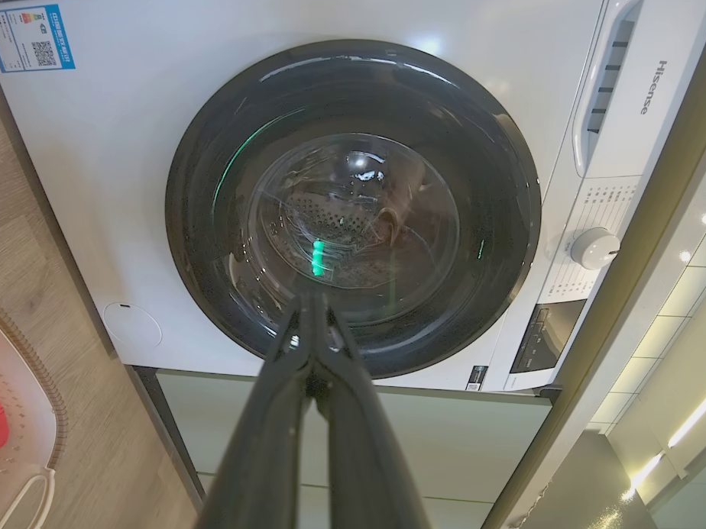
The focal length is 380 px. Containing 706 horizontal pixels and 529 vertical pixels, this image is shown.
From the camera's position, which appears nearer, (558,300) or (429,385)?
(558,300)

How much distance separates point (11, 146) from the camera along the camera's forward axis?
470 millimetres

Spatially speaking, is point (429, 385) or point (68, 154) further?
point (429, 385)

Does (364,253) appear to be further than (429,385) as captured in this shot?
No

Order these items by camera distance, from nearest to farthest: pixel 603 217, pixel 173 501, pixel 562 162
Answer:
pixel 562 162
pixel 603 217
pixel 173 501

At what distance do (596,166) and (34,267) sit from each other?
77.2 centimetres

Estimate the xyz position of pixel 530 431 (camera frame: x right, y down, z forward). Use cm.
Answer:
(34.4, 32.5, 75.4)

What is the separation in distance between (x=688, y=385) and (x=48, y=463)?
5.264ft

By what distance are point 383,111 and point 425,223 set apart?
0.522 ft

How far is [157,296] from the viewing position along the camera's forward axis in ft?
1.948

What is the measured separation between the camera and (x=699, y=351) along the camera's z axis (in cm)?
116.2

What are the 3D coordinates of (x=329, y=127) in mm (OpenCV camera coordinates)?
(-27, -159, 428)

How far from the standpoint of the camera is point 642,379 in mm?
1347

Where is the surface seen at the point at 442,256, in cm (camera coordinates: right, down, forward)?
(12.0, -1.2, 51.8)

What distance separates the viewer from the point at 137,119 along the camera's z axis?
1.427ft

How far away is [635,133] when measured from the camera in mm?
418

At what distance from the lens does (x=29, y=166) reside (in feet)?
1.631

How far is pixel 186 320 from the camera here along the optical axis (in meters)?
0.620

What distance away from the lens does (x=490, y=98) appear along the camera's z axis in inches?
14.88

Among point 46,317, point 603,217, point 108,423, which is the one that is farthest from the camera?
point 108,423

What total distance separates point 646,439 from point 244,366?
1456 millimetres

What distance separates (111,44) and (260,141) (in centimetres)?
19.8

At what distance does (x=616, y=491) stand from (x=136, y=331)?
165.8 cm
